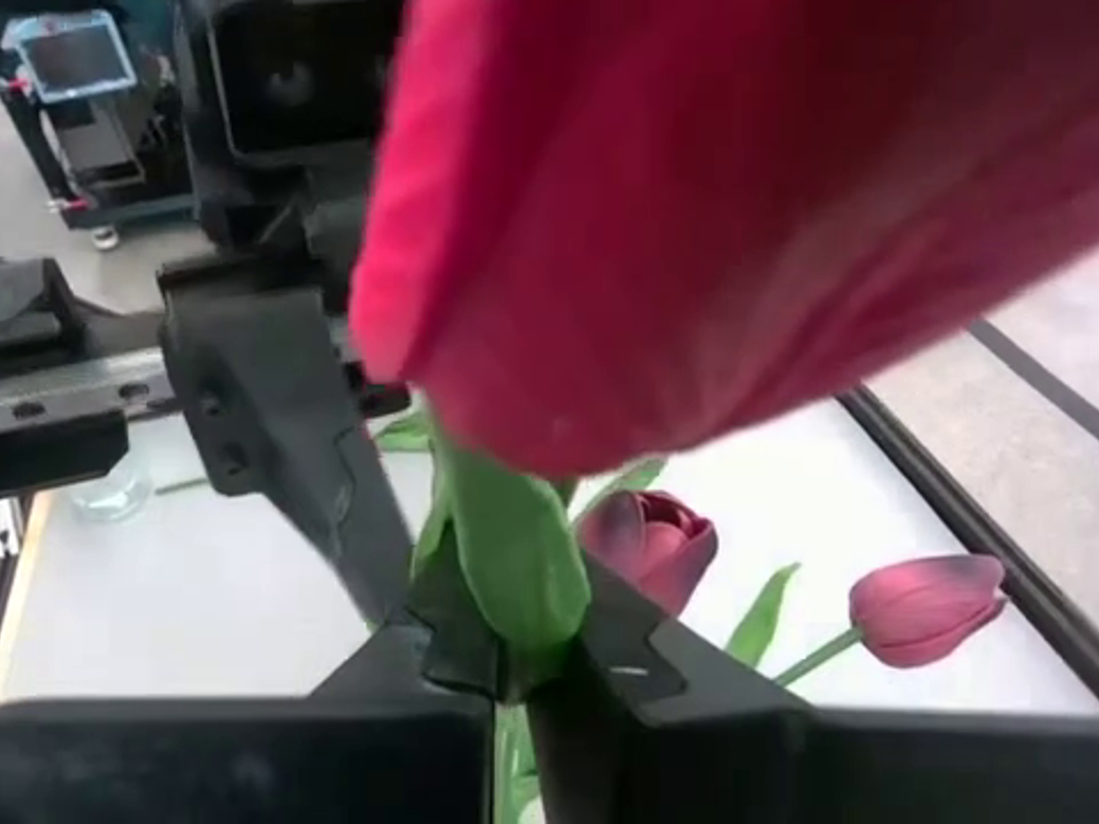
Query: is the flower at (926, 598) thinner than 1.5 cm across
Result: no
Query: Please report the distance between the lens and the flower at (926, 598). Answer in cm. Digits only.
Result: 23.1
